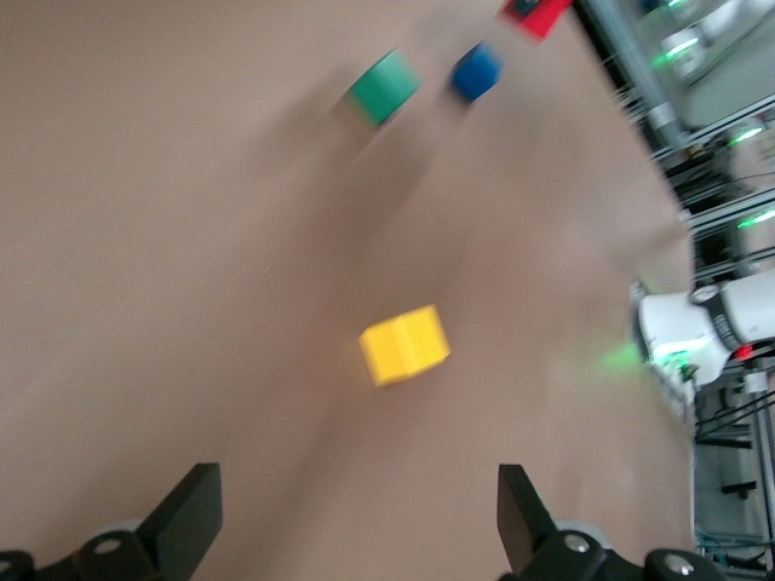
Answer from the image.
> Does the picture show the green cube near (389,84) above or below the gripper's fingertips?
above
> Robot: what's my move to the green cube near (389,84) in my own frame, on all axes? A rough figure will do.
1 cm to the right / 26 cm up / 36 cm forward
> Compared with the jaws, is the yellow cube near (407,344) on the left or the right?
right
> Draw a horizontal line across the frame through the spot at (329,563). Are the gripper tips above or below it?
above
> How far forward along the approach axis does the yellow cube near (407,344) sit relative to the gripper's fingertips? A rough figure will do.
approx. 25 cm
